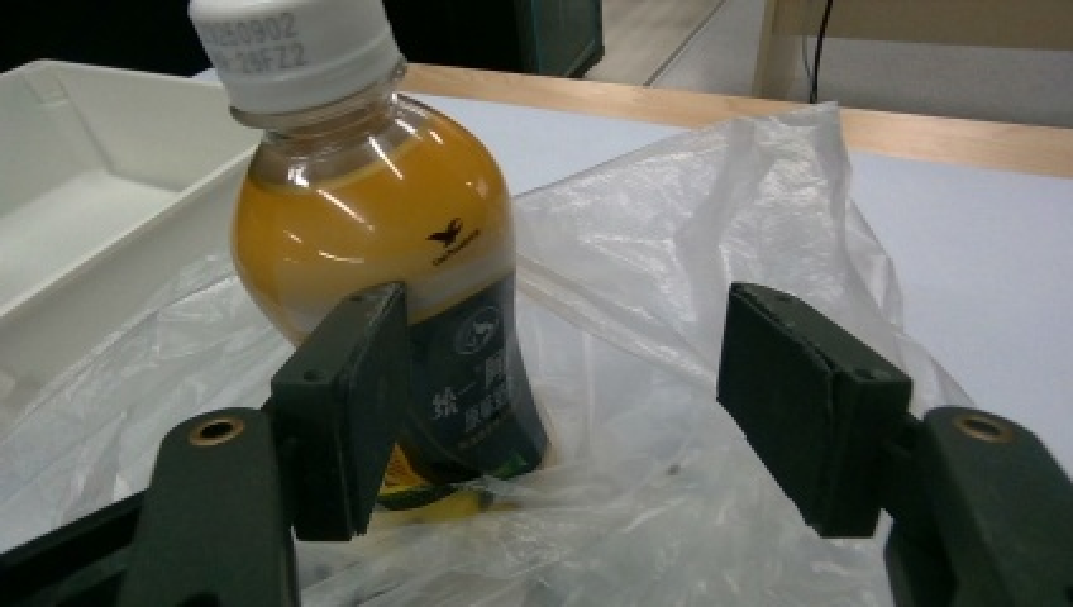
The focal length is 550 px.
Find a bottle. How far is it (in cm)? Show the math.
Location: (373, 198)
Endpoints: (237, 265), (509, 217)
Span in the image = √((509 - 237)² + (265 - 217)²) = 276 px
True span ≈ 5.3 cm
Depth = focal length × true span / span in the image = 550 × 5.3 / 276 = 10.6 cm
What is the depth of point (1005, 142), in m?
0.33
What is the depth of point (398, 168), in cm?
9.9
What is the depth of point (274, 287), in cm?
10.2
